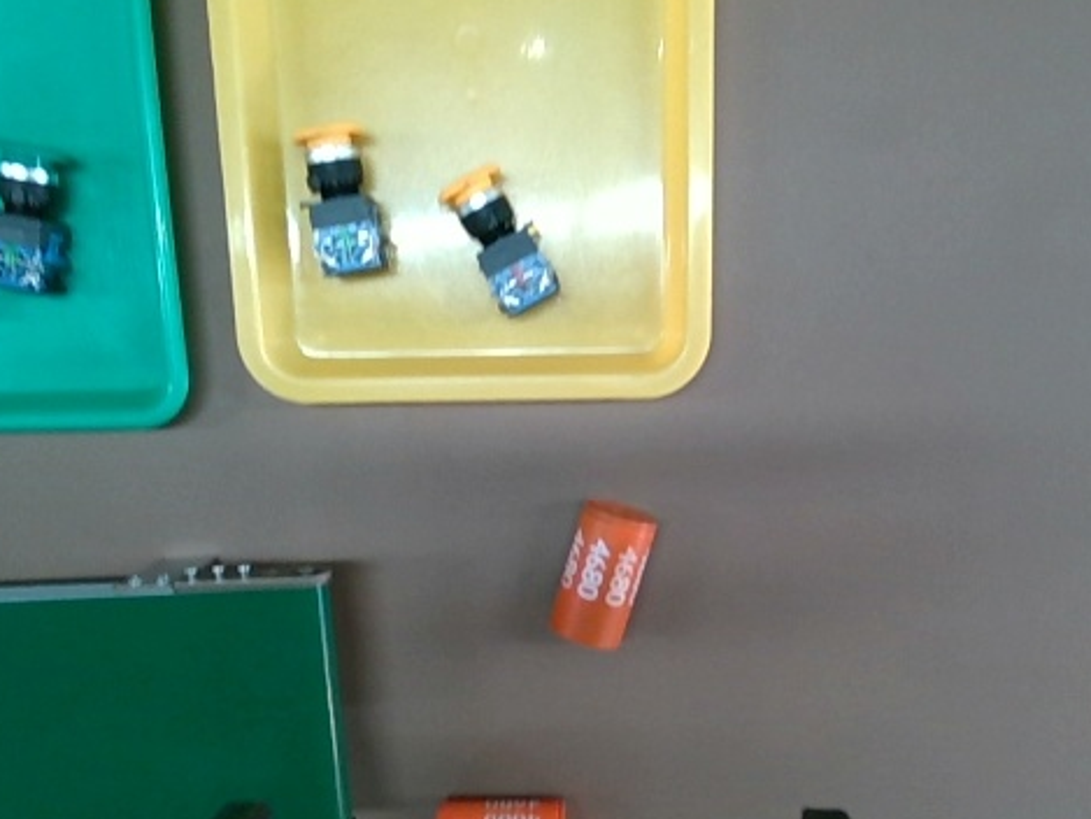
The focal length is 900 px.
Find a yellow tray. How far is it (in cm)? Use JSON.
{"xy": [543, 59], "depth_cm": 50.0}
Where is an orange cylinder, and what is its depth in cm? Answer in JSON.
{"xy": [605, 559], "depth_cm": 52.3}
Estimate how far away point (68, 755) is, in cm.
49.8
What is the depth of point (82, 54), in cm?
49.1
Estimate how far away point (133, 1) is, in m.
0.467
